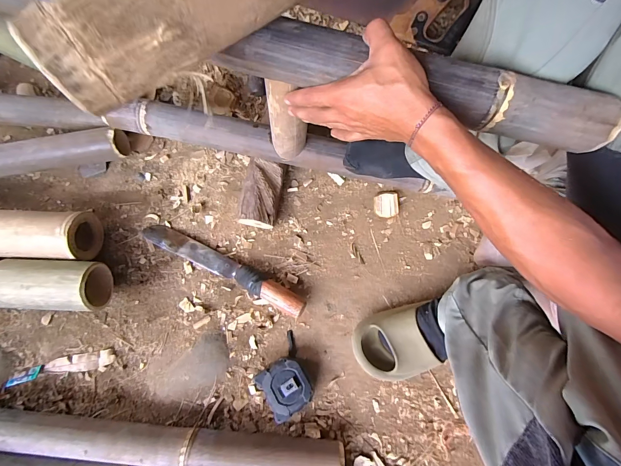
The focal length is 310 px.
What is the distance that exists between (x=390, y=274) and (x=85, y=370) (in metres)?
0.575

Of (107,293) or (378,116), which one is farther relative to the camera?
(107,293)

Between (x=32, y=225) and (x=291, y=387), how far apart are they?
50.4cm

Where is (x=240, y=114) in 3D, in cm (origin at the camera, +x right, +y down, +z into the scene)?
(-14.6, -24.9, 65.0)

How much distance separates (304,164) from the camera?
0.547m

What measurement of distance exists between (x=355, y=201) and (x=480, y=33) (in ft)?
1.049

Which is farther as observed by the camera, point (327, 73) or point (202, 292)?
point (202, 292)

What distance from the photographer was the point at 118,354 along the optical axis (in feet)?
1.833

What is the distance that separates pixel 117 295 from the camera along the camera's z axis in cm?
57.6

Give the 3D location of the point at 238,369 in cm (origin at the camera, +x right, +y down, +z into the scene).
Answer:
(-12.6, 23.9, 54.5)

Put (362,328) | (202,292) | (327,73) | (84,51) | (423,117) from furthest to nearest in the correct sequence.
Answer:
(202,292), (362,328), (327,73), (423,117), (84,51)

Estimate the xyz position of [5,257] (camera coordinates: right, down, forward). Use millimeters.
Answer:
(-540, 43, 549)

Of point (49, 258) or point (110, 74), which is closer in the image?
point (110, 74)

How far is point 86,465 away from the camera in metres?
0.473

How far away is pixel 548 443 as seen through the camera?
8.65 inches

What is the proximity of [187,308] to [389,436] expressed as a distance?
411mm

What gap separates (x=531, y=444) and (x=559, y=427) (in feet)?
0.115

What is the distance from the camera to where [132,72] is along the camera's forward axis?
22.0cm

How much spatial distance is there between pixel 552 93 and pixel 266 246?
45.9cm

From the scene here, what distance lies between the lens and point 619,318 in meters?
0.232

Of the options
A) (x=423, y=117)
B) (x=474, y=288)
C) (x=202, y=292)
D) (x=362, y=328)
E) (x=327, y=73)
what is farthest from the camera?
(x=202, y=292)

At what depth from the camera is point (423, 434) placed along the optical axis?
1.696 ft

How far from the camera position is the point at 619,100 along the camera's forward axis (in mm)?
307
